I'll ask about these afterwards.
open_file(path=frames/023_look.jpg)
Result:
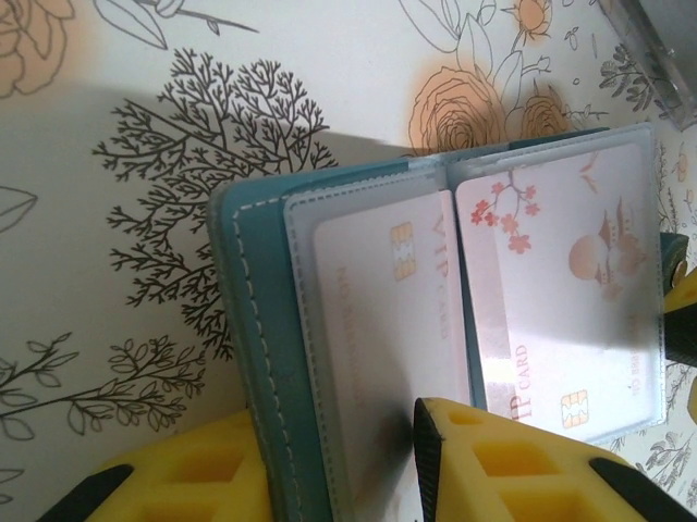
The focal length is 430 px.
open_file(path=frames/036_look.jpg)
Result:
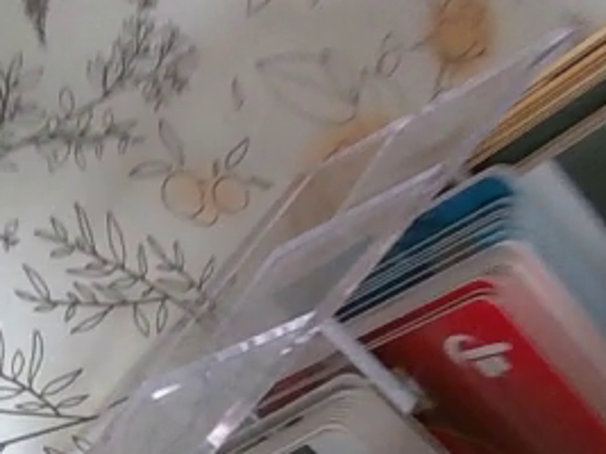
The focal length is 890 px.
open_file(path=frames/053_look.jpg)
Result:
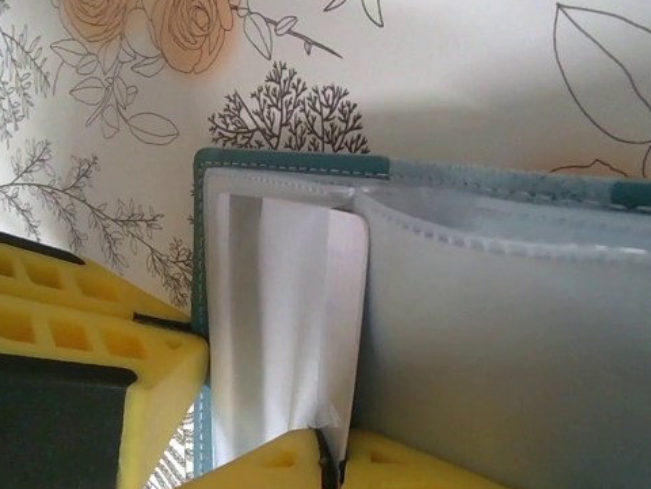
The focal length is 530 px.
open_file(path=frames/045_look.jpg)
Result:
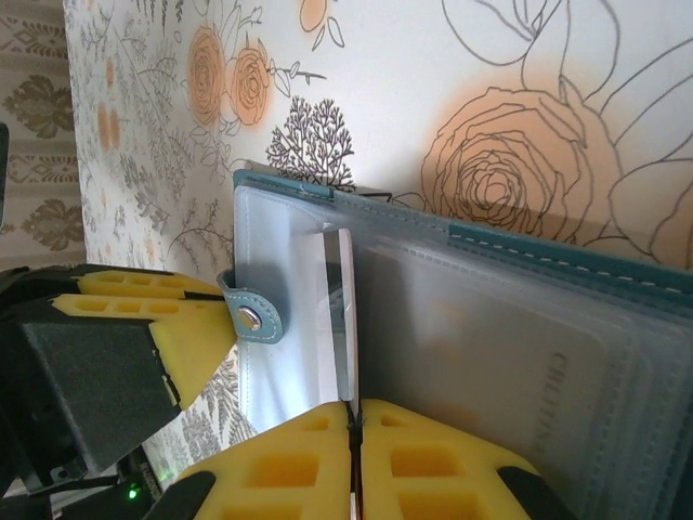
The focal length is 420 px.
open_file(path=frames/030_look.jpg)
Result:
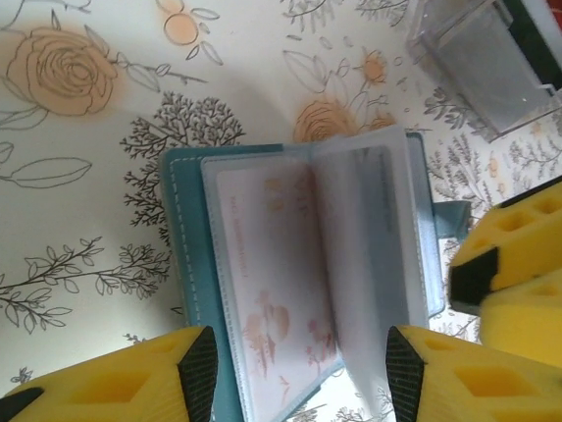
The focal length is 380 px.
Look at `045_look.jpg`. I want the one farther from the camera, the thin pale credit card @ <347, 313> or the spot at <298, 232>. spot at <298, 232>
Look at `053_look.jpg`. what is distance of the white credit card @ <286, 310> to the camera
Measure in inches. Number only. 4.2
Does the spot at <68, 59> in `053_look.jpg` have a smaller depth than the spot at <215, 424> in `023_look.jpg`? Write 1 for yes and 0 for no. 0
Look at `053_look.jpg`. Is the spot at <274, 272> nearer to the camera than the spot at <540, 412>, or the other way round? spot at <540, 412>
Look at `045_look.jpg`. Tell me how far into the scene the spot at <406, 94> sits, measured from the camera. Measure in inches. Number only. 3.8
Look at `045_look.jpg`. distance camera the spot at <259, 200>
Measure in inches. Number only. 5.5
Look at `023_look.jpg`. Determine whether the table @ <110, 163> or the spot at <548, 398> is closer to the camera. table @ <110, 163>
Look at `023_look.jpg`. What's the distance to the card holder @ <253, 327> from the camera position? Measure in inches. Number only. 2.4
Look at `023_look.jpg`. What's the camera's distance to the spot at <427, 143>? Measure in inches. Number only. 4.4
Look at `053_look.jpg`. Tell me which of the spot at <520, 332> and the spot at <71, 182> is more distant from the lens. spot at <71, 182>
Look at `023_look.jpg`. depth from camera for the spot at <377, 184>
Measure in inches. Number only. 3.2
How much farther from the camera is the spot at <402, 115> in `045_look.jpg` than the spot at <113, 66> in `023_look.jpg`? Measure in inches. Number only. 1.0
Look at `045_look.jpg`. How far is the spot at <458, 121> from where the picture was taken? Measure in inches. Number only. 3.4
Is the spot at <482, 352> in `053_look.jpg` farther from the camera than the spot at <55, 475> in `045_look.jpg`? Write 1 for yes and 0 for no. 0
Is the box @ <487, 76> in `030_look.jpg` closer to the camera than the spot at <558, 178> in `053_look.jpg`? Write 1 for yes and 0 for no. 0
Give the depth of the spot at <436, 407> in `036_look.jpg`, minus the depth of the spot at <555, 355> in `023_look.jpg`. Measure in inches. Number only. 1.2
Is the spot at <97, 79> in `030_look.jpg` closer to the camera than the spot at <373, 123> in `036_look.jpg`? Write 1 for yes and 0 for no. 1
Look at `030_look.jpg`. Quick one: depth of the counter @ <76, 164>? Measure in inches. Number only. 4.6
